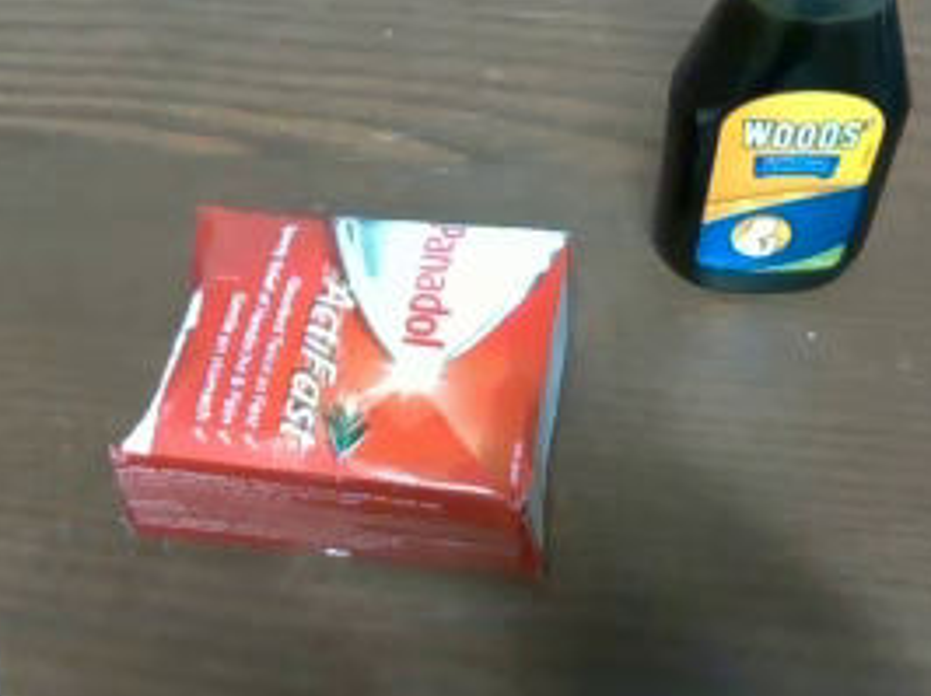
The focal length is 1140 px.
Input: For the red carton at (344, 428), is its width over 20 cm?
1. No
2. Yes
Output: 1
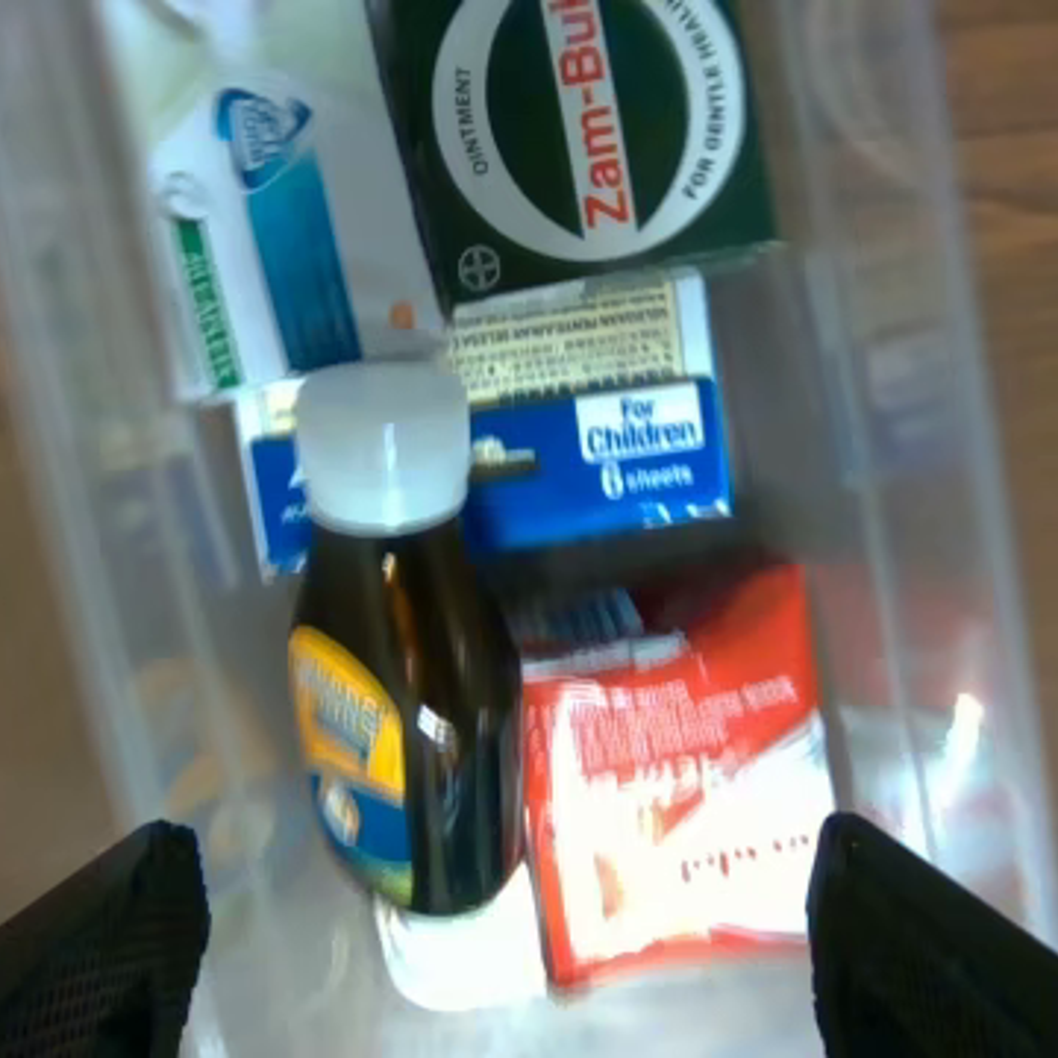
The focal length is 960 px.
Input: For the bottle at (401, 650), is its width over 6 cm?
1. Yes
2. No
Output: 2
